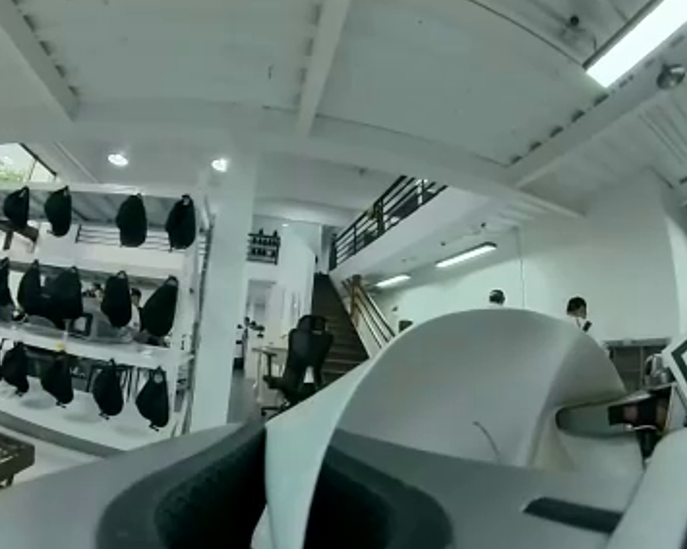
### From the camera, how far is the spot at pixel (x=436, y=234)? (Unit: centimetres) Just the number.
403.8

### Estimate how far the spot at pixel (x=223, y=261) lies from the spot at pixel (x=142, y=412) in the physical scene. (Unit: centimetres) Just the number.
102.2

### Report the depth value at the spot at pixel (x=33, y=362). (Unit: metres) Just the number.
1.491

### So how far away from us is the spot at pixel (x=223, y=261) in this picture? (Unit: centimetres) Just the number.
170.6

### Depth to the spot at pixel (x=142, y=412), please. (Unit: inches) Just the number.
36.9

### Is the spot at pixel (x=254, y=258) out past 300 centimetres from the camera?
Yes.

